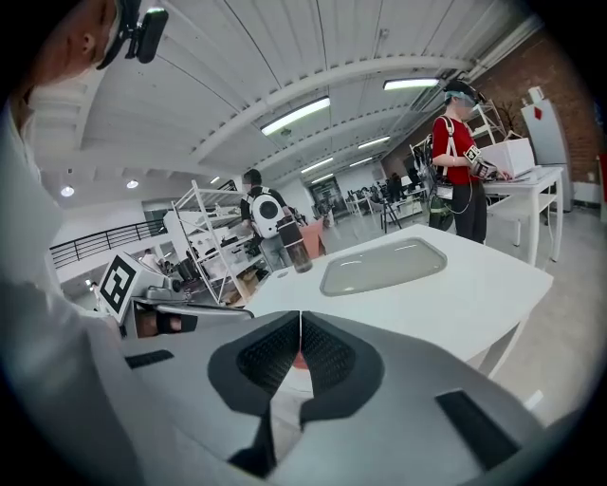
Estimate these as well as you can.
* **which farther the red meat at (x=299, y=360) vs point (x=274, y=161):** point (x=274, y=161)
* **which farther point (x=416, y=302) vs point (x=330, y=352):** point (x=416, y=302)
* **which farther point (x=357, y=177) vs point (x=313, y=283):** point (x=357, y=177)
